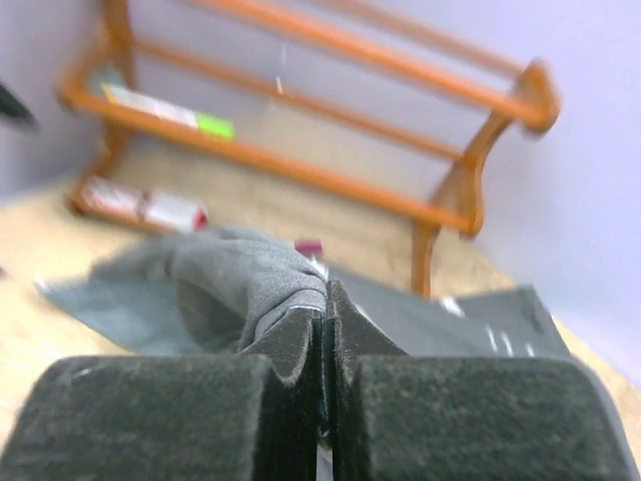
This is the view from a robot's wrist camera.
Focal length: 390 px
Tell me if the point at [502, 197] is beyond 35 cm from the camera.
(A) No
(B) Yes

B

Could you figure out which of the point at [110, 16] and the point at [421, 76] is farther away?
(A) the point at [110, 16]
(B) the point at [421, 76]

A

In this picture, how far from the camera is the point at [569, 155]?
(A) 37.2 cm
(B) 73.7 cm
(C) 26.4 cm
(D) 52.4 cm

D

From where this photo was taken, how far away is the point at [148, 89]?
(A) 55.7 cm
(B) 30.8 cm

A

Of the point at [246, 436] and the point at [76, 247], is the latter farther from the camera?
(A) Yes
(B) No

A

